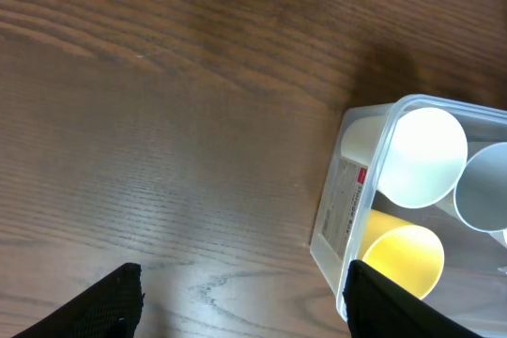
How far ahead of the fingertips is the container near (482, 295), measured along the gripper's pointing direction?
Answer:
around 203 mm
Is the white label near (345, 187) on the gripper's right or left side?
Answer:
right
Find the left/right offset of the container near (482, 295) relative to the tips of the gripper.
Answer:
311 mm to the right
vertical gripper-frame offset to the container near (482, 295)?
Answer:
239 mm down
How deep is the white label near (345, 187) relative to the fingertips, in the gripper's pointing direction?
Answer:
around 159 mm
